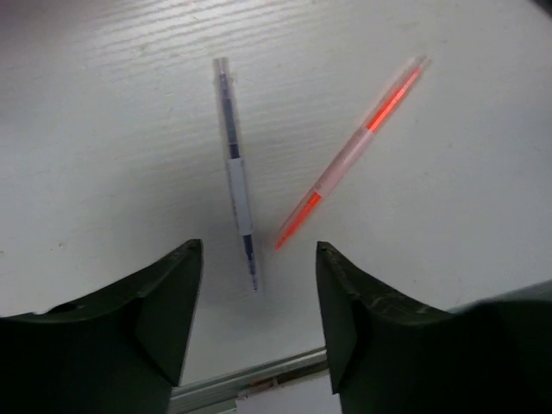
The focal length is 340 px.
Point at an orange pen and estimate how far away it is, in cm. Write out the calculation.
Pixel: (359, 147)
Endpoints: (276, 247), (426, 57)
Span in the image = √((426 - 276)² + (247 - 57)²) = 242 px
True span ≈ 14.7 cm
Distance from the camera = focal length × true span / span in the image = 340 × 14.7 / 242 = 20.7 cm
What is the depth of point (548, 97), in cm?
21.7
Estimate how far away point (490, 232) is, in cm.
24.7
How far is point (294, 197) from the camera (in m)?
0.215
